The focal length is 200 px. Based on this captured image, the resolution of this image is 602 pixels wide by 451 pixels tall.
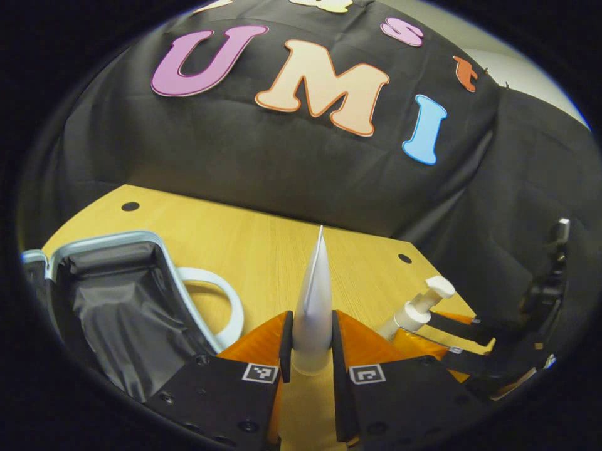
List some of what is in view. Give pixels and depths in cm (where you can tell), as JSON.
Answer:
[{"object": "white squeeze tube", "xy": [312, 300], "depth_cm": 10.5}, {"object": "small light-blue suitcase", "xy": [121, 300]}, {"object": "pump bottle", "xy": [416, 307], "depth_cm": 18.7}]

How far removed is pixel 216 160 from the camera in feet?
1.536

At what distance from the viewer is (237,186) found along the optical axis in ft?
1.715

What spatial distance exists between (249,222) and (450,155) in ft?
2.342

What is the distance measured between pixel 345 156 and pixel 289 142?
0.156m

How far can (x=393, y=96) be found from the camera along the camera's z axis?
0.412m

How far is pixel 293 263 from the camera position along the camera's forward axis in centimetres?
41.5

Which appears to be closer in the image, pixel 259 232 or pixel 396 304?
pixel 396 304

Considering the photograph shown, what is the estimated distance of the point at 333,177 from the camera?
535 mm

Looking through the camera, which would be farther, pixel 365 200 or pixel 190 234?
pixel 365 200

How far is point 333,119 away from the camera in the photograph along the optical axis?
0.439 meters

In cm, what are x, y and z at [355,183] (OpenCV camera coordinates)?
(15.5, -13.8, 55.2)

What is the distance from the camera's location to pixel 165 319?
189 mm

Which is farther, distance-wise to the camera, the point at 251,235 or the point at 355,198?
the point at 355,198

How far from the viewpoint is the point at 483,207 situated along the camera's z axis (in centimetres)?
53.2

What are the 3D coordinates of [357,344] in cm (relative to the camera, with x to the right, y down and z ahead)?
(2.9, 7.3, 8.7)

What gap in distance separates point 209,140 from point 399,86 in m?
0.557

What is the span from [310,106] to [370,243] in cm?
48.8
